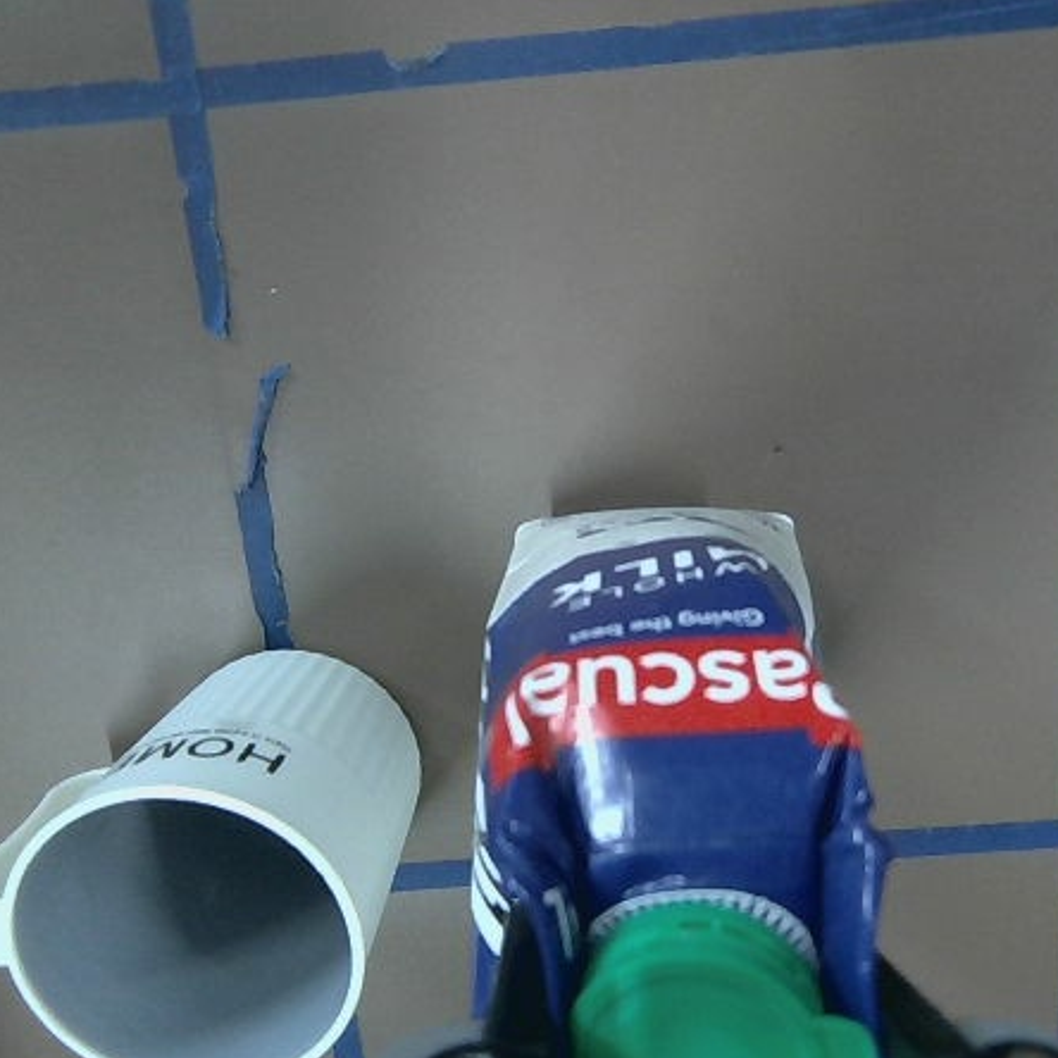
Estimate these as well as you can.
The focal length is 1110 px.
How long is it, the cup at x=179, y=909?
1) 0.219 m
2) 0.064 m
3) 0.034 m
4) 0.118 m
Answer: 4) 0.118 m
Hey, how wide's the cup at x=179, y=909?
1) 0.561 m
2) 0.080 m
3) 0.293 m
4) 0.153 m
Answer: 2) 0.080 m
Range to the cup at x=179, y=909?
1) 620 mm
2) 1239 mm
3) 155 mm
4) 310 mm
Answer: 4) 310 mm
